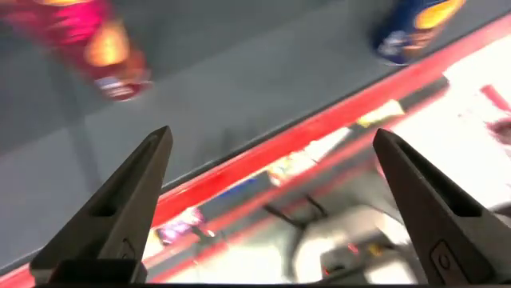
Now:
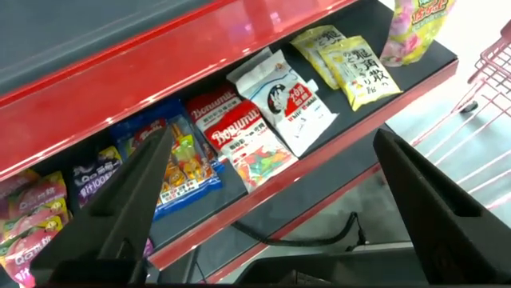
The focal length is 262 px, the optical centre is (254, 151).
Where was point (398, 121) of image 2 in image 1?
hidden
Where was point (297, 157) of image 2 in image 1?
[314, 163]
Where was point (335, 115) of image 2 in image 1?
[347, 131]
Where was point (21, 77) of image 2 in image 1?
[205, 169]
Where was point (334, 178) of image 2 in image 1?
[337, 168]
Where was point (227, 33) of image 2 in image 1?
[303, 139]
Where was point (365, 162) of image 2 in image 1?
[364, 157]
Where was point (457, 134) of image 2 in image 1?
[448, 136]
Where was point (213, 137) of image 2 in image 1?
hidden
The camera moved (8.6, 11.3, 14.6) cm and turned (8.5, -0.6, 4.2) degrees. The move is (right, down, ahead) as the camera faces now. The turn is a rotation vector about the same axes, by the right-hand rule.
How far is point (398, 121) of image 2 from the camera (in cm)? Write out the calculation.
In image 1: hidden, so can't triangulate
Depth ≈ 109.9 cm
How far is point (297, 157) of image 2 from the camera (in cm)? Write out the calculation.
In image 1: (314, 163)
Lens distortion: small
Corrected for the turn = (314, 163) rotated by (-8.5, 0.6, -4.2) degrees = (320, 198)
Parallax in y = 198 - 157 = 41 px
Pixels from centre = 198 - 151 = 47 px
Depth = (focal length * move down - pixels from centre * move ahead) / parallax = (262 * 11.3 - 47 * 14.6) / 41 = (2960.6 - 686.2) / 41 = 2274.4 / 41 = 55.5 cm
